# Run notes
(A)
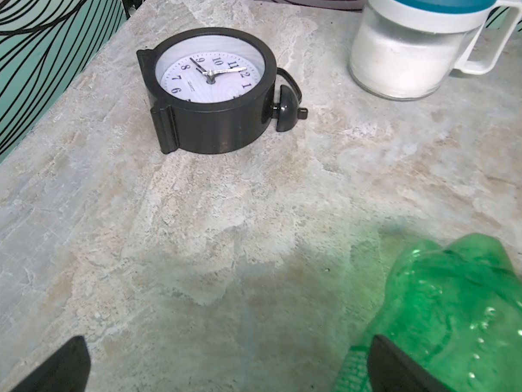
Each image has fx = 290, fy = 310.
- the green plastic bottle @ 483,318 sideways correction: 9.6cm to the right
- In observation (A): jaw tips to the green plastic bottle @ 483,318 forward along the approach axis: 1.2cm
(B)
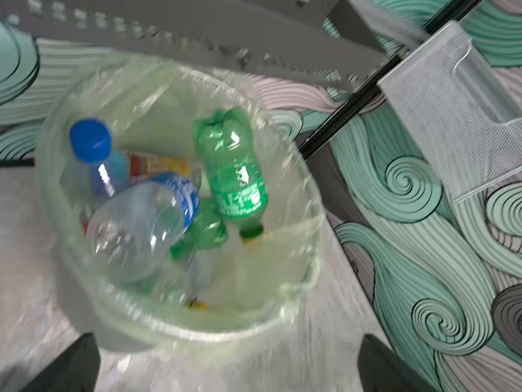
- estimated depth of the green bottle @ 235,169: 30.9cm
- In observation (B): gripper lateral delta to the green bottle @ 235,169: 1.1cm to the right
